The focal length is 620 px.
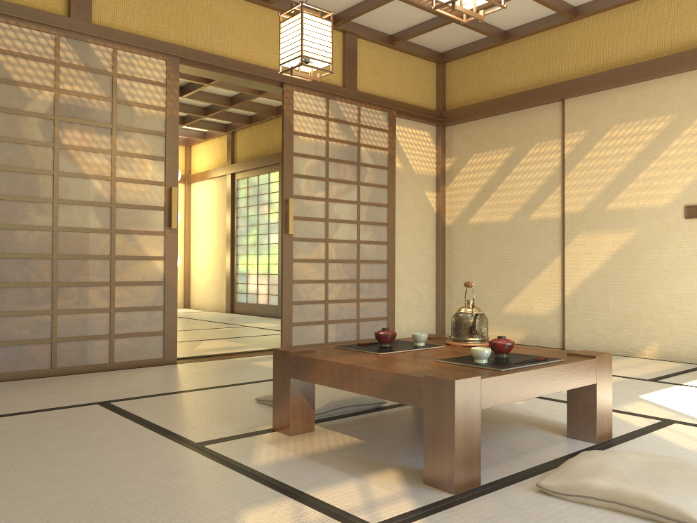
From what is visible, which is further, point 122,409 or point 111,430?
point 122,409

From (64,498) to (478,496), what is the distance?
1.24 m

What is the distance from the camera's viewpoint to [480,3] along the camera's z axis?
2.74 m

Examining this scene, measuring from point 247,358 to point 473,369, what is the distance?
291 centimetres

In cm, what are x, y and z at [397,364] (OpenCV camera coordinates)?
(18, 38, 230)

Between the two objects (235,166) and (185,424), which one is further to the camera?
(235,166)

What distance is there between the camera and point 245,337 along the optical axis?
6298 mm

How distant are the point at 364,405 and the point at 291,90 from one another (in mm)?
3118

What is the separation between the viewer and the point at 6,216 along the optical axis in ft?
12.6

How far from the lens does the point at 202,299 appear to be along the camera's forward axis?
10.7 meters

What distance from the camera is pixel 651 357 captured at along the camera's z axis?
4955mm

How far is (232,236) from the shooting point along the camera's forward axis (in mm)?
9922

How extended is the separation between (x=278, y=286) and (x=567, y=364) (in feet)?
22.5

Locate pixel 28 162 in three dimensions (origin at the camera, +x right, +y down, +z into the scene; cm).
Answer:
(-203, -63, 393)

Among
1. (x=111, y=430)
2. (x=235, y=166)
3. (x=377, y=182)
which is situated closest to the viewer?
(x=111, y=430)

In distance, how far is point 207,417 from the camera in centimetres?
288

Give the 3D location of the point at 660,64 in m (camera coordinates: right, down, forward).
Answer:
(2.44, -1.54, 4.86)

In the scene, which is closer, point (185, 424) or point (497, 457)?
point (497, 457)

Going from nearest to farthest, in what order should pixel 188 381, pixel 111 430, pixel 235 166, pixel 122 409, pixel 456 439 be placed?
pixel 456 439 → pixel 111 430 → pixel 122 409 → pixel 188 381 → pixel 235 166

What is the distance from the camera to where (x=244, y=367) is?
4357 mm

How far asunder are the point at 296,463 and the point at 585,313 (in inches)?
153

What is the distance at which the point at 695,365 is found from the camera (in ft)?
14.9

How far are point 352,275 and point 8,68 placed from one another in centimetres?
312
